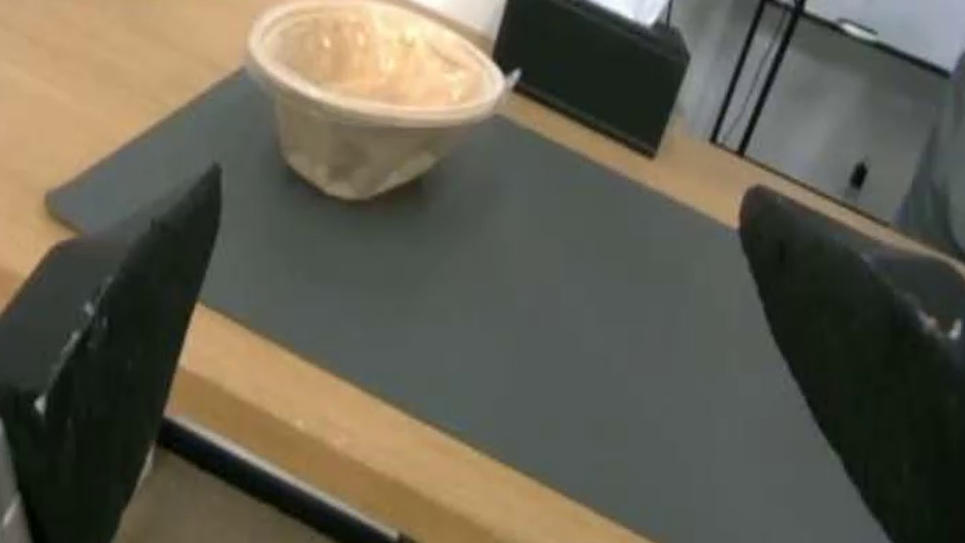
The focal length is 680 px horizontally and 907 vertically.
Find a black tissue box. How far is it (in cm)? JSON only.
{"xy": [606, 70], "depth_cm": 72.0}
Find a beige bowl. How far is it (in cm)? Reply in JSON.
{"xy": [351, 49], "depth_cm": 51.5}
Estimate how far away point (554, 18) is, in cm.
71.7
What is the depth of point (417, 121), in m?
0.399
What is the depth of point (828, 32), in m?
2.663
